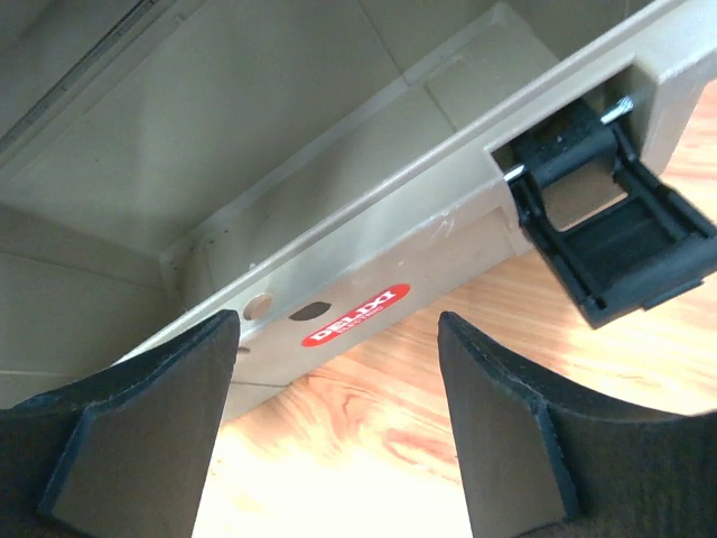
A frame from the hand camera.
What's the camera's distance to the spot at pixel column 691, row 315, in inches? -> 9.7 inches
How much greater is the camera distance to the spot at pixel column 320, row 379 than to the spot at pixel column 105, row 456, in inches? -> 10.5 inches
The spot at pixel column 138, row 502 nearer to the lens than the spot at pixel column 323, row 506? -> yes
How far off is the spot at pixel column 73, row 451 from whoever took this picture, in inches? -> 2.5 inches
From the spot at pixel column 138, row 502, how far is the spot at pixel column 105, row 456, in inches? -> 0.7 inches
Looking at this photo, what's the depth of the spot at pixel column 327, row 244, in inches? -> 6.6 inches
